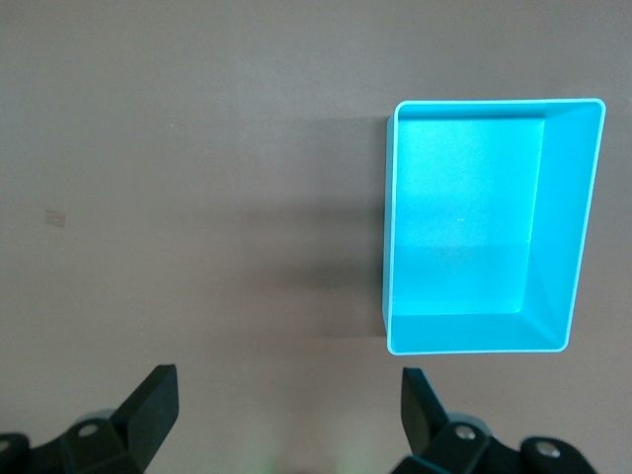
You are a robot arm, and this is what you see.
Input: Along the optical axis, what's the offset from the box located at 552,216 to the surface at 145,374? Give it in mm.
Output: It's 108 millimeters deeper.
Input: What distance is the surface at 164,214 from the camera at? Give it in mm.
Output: I'd estimate 561 millimeters.
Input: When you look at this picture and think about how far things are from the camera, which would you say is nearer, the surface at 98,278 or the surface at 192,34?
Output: It's the surface at 192,34.
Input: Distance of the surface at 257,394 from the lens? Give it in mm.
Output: Approximately 635 millimeters.
